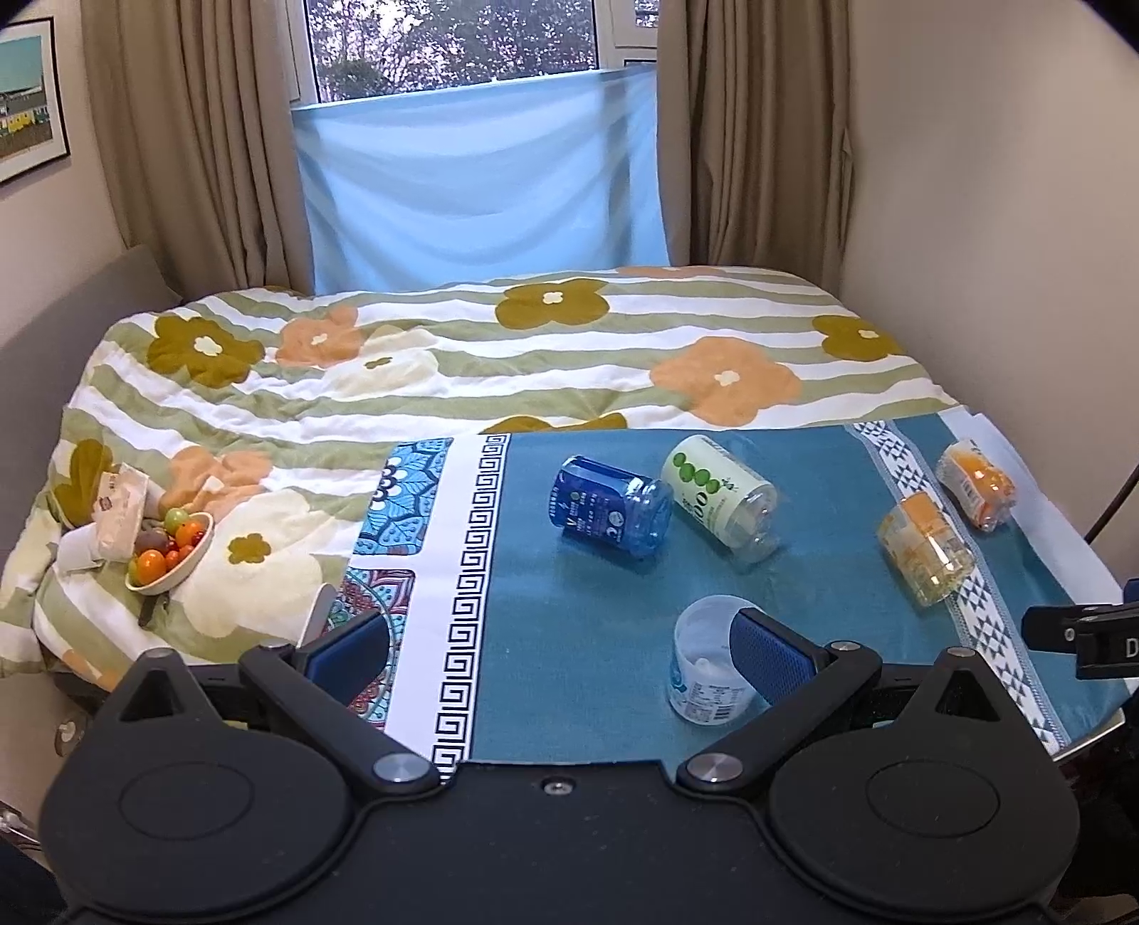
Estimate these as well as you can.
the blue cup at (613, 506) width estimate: 6.3 cm
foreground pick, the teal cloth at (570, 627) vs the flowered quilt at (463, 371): the teal cloth
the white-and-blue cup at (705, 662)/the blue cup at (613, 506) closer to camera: the white-and-blue cup
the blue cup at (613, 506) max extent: 10.0 cm
